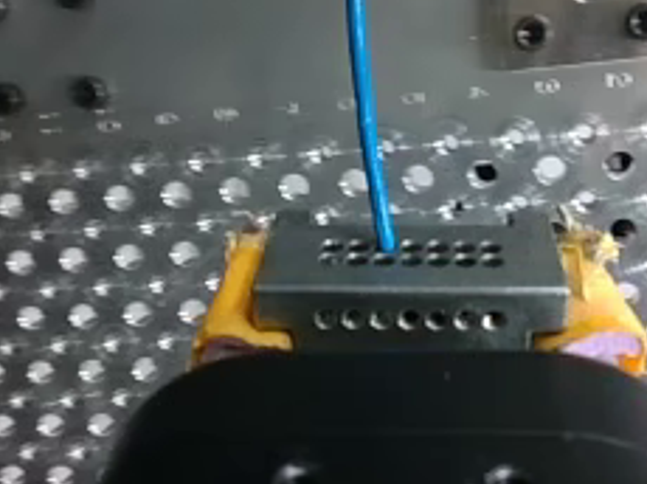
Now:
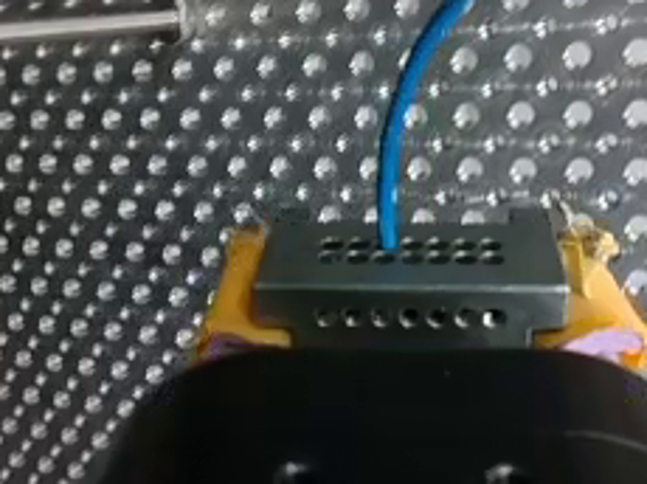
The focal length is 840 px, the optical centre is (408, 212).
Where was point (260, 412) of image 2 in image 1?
on the gripper
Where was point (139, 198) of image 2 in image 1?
out of view
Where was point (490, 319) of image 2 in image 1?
moved
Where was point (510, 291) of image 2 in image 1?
moved
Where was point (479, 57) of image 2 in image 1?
[37, 261]
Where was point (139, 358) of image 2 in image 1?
out of view
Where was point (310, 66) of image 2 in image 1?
out of view
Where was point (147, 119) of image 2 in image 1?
out of view
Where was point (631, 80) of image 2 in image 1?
[183, 281]
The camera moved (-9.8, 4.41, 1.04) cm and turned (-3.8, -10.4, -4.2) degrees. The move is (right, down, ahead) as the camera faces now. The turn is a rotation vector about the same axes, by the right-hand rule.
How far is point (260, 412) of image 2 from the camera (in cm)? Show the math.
In image 1: it moves with the camera, so can't triangulate
Depth ≈ 8.1 cm
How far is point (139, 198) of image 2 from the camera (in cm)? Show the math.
In image 1: out of view, so can't triangulate
Depth ≈ 37.1 cm
